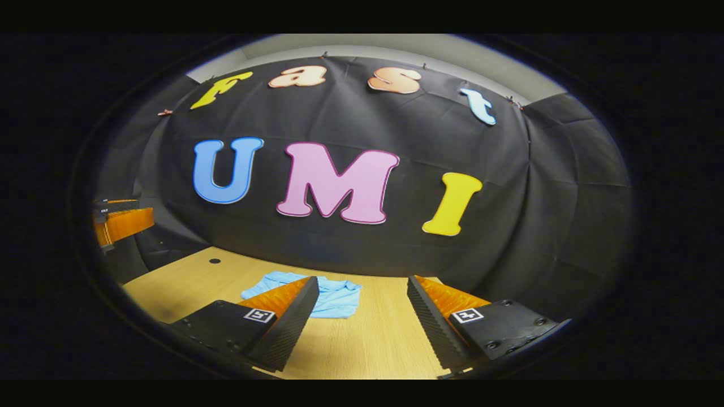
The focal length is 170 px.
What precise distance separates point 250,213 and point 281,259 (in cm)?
26.5

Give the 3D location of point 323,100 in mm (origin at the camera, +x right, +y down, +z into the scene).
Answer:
(-123, -421, 404)

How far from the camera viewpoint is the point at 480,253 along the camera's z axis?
68.7 cm

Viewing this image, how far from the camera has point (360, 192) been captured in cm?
54.9

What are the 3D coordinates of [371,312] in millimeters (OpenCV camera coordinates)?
(31, 374, 504)

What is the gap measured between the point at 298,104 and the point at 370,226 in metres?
0.556

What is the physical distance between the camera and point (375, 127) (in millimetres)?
459

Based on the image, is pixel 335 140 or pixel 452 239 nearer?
pixel 335 140

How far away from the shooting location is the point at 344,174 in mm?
521

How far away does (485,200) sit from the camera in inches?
22.46

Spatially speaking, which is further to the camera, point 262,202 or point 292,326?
point 262,202

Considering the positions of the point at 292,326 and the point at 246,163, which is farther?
the point at 246,163

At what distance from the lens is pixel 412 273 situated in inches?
28.47

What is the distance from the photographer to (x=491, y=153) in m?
0.488

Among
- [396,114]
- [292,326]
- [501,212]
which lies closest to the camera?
[292,326]

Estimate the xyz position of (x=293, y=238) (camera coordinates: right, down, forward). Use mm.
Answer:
(-268, 95, 623)

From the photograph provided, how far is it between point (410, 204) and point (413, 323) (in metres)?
0.469

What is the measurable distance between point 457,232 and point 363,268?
1.435ft

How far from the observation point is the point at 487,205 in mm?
579

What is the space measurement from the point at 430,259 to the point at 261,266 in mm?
769

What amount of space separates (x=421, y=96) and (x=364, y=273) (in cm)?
83.1

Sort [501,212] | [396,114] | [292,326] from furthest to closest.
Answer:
[501,212], [396,114], [292,326]

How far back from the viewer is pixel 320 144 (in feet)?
1.545
